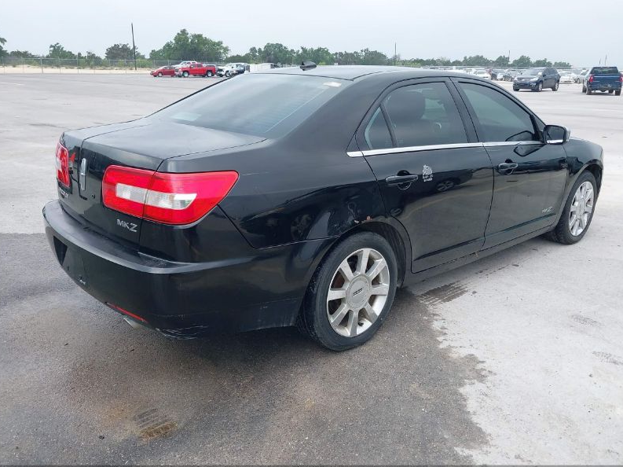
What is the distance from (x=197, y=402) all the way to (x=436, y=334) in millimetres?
1562

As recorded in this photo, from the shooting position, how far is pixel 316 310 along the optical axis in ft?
10.2

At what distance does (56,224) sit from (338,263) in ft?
5.36

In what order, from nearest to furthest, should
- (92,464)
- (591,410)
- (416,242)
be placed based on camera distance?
(92,464), (591,410), (416,242)

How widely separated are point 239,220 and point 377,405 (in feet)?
3.80

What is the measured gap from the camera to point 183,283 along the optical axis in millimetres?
2576

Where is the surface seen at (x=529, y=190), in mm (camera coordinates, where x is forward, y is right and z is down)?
(4468, 1702, -335)

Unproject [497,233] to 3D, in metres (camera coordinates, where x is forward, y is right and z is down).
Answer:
(4.30, 1.40, 0.00)

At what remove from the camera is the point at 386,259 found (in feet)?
11.2

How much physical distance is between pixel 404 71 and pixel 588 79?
34647mm

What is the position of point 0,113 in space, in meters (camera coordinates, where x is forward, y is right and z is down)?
(16.06, -8.80, -3.39)

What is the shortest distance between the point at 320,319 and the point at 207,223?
3.05ft

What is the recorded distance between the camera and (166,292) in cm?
258

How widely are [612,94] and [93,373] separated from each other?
124ft

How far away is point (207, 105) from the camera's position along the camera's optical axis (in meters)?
3.75

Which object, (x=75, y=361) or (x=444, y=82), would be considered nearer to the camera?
(x=75, y=361)

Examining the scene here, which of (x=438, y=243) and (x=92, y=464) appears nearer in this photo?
(x=92, y=464)

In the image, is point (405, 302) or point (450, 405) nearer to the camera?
point (450, 405)

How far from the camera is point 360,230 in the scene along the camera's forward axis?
325 cm

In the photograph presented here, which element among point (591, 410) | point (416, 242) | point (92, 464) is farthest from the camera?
point (416, 242)

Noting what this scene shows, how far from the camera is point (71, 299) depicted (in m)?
4.00

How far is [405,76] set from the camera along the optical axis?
3.68 m

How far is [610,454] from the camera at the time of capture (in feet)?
8.37
